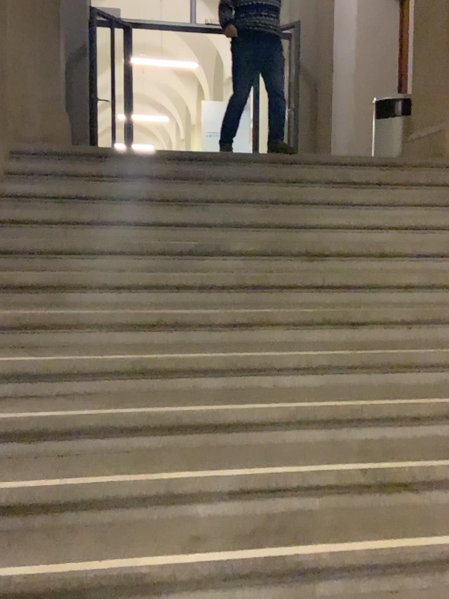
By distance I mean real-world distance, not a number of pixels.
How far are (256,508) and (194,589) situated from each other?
357 millimetres

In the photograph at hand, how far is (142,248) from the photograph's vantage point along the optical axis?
13.5 feet

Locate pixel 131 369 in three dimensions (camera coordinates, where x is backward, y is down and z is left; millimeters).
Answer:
(-3294, 291, 386)

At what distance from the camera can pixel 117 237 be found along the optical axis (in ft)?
13.7

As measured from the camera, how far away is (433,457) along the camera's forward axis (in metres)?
2.93

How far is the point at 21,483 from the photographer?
263 cm

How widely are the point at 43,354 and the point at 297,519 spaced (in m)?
1.32

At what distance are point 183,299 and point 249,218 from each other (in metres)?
1.01

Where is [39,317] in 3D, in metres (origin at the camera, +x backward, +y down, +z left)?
(-3.51, 0.08, 0.82)

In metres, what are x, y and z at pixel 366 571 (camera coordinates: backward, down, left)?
(-2.49, 0.87, -0.45)

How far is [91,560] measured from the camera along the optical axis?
236 centimetres

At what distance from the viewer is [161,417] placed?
3.04m

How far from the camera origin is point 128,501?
8.67 ft

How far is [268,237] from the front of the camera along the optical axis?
4.37 metres

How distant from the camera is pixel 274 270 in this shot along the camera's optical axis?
4044mm
